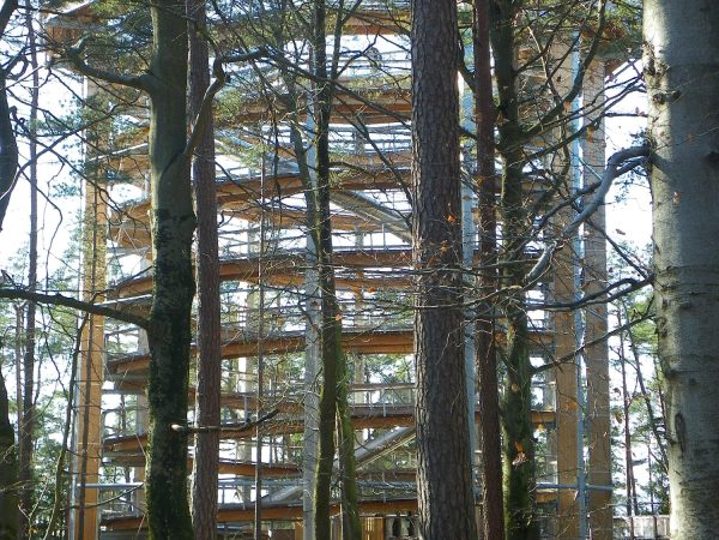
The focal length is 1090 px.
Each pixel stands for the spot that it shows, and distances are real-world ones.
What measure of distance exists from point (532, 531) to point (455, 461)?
13.3 ft

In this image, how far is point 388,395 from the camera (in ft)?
97.0

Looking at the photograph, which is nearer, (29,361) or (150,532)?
(150,532)

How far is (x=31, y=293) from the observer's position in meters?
8.41

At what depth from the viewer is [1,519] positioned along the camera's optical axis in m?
11.1

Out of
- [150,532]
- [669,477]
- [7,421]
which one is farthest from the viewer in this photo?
[7,421]

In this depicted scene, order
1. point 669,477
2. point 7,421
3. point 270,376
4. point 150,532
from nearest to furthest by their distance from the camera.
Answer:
point 669,477
point 150,532
point 7,421
point 270,376

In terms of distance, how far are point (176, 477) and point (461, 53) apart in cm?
636

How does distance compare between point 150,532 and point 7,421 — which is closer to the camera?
point 150,532

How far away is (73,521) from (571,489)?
1152cm

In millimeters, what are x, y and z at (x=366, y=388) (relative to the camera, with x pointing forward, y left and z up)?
(24766, -150, -2690)

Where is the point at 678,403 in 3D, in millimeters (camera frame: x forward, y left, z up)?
(4949, -1455, -609)

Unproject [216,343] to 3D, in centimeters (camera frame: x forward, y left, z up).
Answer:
(1448, 191, -98)

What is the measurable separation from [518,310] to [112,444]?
20.1 metres

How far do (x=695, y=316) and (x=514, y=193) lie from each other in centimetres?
817

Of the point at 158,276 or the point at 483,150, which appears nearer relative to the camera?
the point at 158,276

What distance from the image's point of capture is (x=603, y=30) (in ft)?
41.7

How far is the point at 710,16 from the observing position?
5.16 m

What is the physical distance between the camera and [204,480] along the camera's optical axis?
14.1 meters

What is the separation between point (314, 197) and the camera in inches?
685

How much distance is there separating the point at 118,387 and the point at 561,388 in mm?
11517

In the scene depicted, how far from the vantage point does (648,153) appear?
5.29 metres

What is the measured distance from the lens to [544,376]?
28.5 metres
